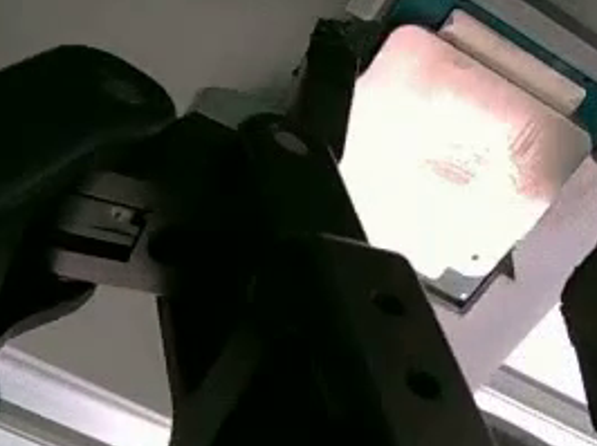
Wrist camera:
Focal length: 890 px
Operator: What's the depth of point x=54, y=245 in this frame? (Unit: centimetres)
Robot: 10.1
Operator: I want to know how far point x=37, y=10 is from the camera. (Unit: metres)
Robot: 0.173
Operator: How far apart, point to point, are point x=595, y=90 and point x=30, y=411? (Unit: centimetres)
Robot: 16.7
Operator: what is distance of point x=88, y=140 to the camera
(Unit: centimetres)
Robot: 9.8
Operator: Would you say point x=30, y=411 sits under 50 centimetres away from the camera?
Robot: Yes
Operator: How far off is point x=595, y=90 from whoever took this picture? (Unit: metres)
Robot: 0.154
